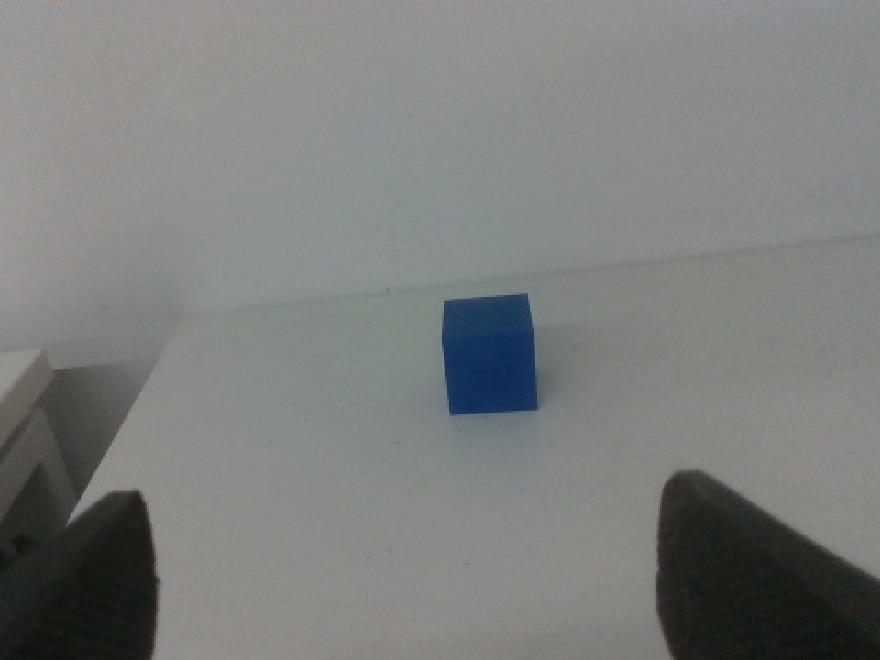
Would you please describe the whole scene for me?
A plain blue cube sits on a white surface in front of a pale wall. Two dark, blurry gripper fingers reach in from the lower left and lower right corners. Part of another white piece of furniture is visible at the left edge.
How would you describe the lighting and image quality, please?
Dim lighting, slightly soft and grainy.
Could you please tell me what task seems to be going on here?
Possibly reaching for an object to grasp.
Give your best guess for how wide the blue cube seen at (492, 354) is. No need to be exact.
roughly 0.05 m
